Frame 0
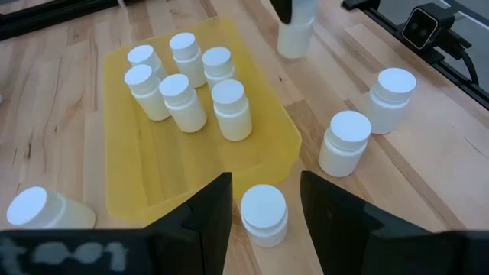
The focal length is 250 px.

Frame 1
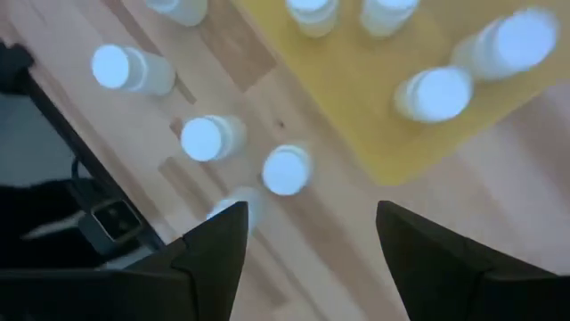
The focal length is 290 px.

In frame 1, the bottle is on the left.
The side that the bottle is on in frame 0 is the right.
